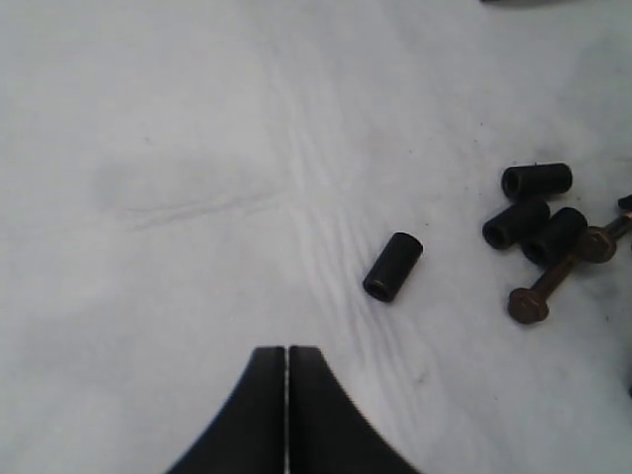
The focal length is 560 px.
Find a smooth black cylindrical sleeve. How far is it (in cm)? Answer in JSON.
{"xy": [401, 254], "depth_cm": 28.4}
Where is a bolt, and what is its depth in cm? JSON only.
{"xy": [597, 243], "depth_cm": 29.6}
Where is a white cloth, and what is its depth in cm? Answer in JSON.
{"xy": [168, 175], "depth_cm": 29.4}
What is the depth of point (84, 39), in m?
0.316
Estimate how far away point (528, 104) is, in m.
0.354
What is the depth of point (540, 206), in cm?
30.8
